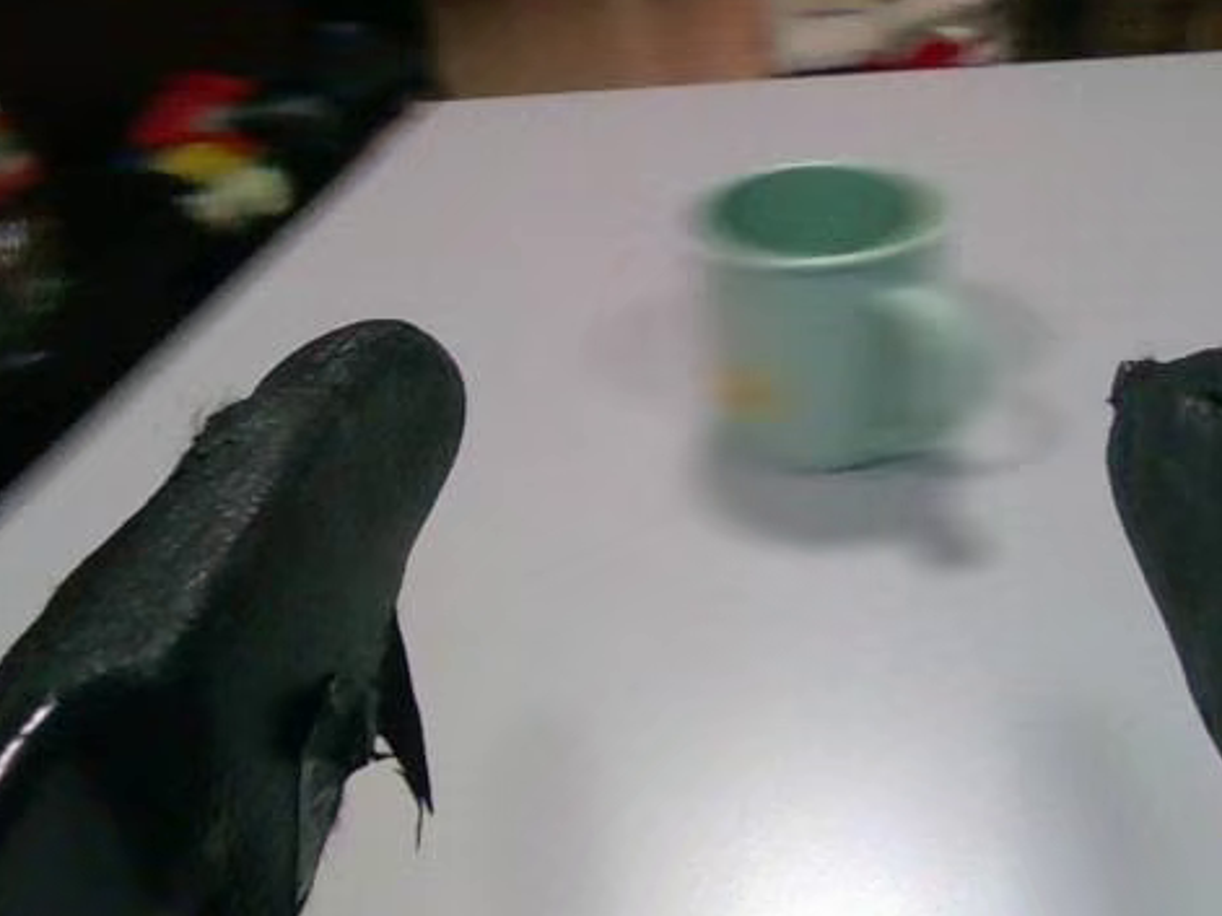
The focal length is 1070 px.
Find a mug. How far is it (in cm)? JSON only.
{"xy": [847, 356], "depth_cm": 33.1}
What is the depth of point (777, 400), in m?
0.348
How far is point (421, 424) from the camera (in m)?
0.091
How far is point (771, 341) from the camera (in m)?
0.337
